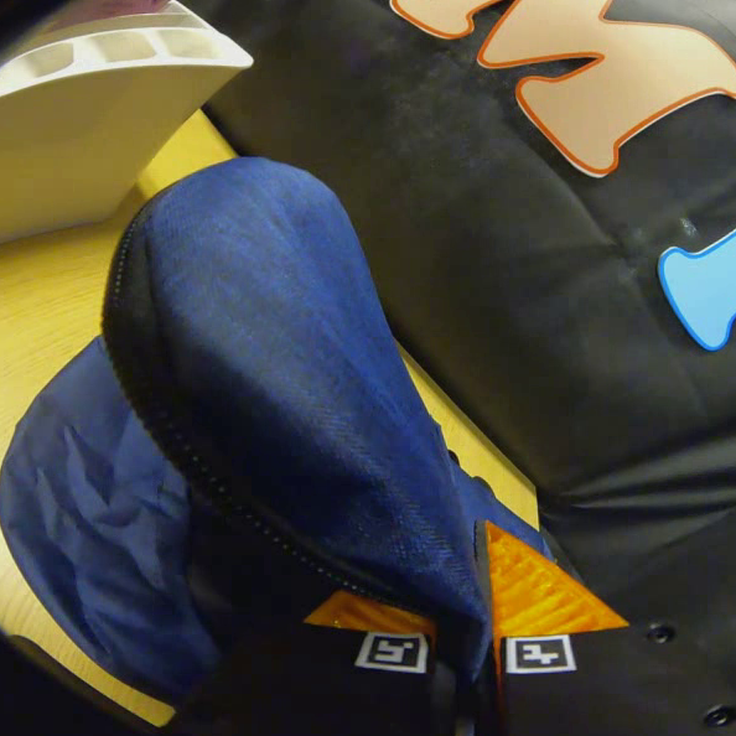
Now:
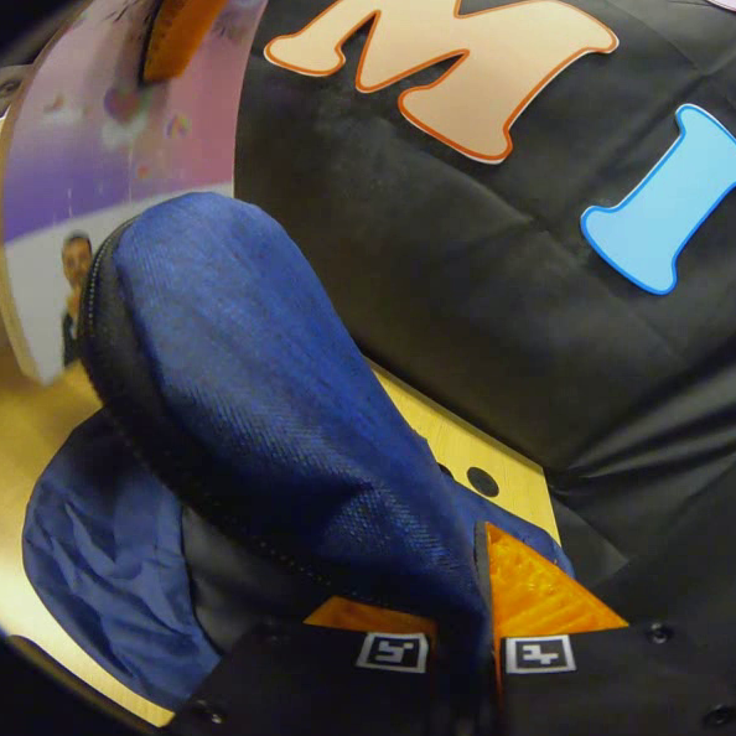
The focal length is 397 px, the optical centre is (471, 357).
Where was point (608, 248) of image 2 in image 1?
[677, 292]
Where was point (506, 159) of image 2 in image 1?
[607, 175]
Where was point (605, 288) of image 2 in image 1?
[660, 330]
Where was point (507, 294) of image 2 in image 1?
[564, 312]
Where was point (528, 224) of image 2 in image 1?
[608, 248]
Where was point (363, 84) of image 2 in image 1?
[485, 59]
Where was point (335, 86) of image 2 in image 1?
[454, 52]
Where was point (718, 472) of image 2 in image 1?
[697, 527]
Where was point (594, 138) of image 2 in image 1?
[698, 179]
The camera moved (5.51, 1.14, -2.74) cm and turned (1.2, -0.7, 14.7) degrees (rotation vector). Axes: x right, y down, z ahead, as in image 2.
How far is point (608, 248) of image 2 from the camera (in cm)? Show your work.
Same point in image 1: (677, 292)
Lens distortion: too large to triangulate
Depth ≈ 46.5 cm
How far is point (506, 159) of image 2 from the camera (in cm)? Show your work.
Same point in image 1: (607, 175)
Lens distortion: too large to triangulate
Depth ≈ 42.2 cm
